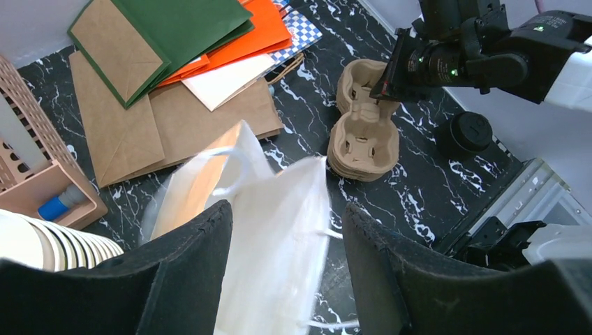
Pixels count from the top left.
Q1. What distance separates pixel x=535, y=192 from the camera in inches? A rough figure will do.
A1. 24 in.

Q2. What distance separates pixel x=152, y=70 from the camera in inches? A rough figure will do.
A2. 19 in.

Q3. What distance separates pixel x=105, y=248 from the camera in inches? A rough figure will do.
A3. 12 in.

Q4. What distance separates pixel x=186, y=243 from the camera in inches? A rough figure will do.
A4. 4 in.

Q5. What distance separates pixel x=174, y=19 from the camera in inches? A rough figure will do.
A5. 20 in.

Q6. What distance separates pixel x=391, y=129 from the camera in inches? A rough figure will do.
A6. 20 in.

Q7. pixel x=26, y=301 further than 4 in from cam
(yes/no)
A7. No.

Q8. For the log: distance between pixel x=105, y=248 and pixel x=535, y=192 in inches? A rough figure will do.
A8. 30 in.

